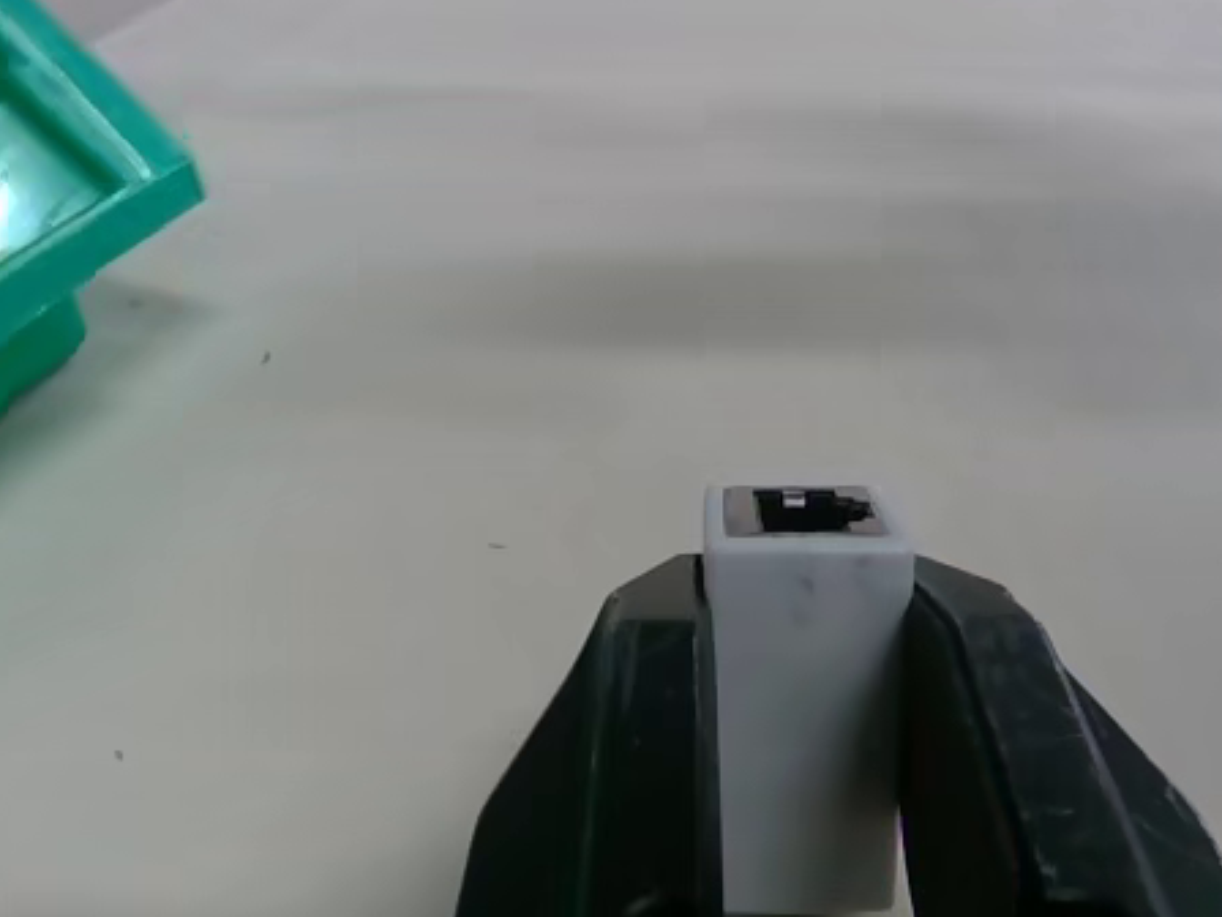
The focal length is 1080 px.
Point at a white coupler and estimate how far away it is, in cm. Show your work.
Location: (806, 697)
Endpoints: (810, 487), (810, 915)
Size in pixels = 915 - 487 = 428 px
Physical size: about 3.7 cm
Depth = focal length * physical size / size in pixels = 1080 * 3.7 / 428 = 9.3 cm
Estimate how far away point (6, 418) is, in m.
0.167
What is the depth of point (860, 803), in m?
0.090
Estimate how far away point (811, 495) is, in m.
0.094
